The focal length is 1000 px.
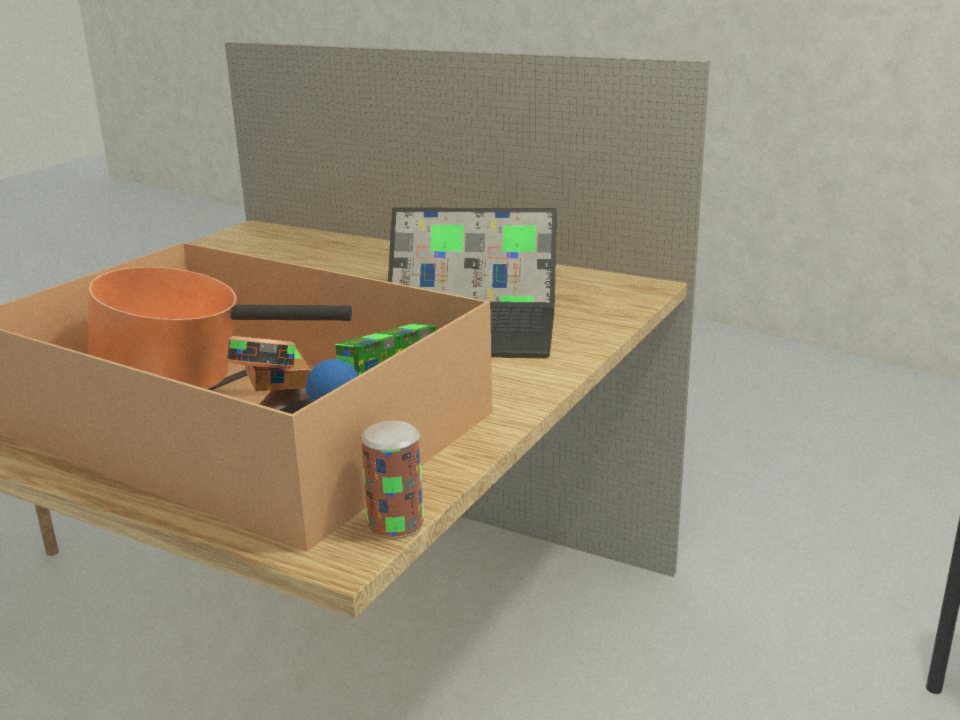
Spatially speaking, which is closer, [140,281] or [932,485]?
[140,281]

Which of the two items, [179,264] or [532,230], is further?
[532,230]

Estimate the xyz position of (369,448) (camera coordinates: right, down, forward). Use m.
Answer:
(-0.122, 0.098, 1.100)

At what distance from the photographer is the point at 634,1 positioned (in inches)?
132.97

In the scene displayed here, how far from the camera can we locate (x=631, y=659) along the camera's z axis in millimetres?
1950

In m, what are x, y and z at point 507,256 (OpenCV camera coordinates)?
(0.050, -0.188, 1.811)

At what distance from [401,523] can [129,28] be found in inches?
196.32

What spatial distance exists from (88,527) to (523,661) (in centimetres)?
116.0

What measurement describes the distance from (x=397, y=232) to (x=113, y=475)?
2.453 feet

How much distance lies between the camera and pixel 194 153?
5.332 meters

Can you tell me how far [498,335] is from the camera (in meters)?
1.670

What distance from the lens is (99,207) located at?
17.351 feet

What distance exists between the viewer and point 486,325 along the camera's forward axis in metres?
1.369

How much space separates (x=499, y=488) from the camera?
92.20 inches

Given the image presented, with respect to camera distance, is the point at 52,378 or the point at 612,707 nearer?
the point at 52,378

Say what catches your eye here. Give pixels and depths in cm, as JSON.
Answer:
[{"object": "pot", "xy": [177, 339], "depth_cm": 134.8}, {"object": "laptop", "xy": [485, 267], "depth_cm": 181.1}]

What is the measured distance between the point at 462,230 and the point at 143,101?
4.255m

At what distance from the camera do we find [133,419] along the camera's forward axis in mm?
1216
